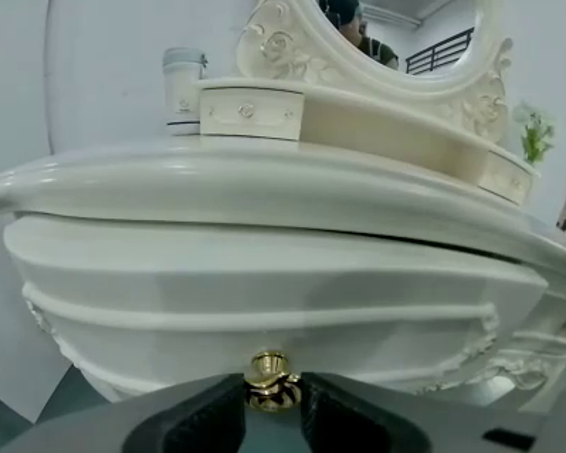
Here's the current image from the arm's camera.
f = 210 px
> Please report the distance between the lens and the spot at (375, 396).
Around 5.9 cm
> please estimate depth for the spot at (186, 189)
Around 8.6 cm
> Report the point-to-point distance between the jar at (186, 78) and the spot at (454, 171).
Around 59.9 cm
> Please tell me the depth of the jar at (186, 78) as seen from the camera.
Around 36.7 cm
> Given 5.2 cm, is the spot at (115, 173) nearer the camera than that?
No
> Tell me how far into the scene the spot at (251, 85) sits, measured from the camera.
Around 31.5 cm
